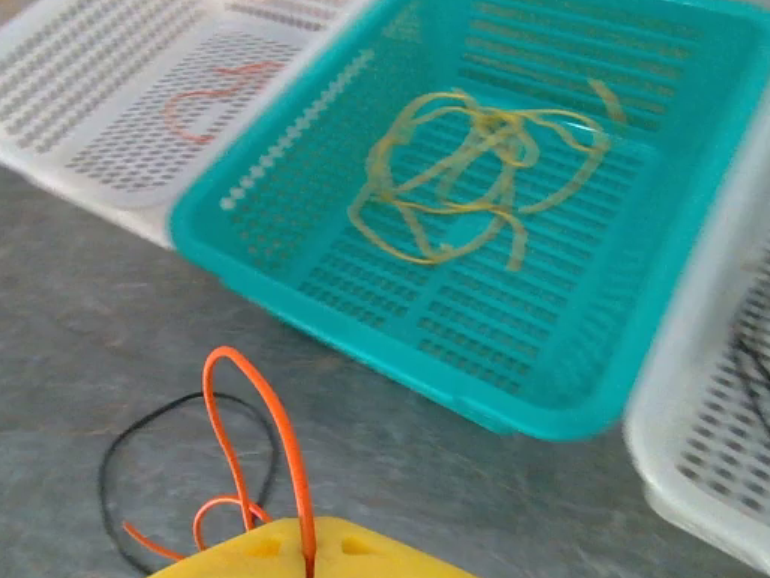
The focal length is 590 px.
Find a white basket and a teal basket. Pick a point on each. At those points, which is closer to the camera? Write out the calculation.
White basket: at (63, 98), depth ≈ 52.7 cm
Teal basket: at (534, 349), depth ≈ 38.2 cm
Depths: 38.2 < 52.7
Closer to the camera: teal basket
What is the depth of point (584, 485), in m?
0.336
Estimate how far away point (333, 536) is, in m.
0.082
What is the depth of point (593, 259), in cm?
41.2
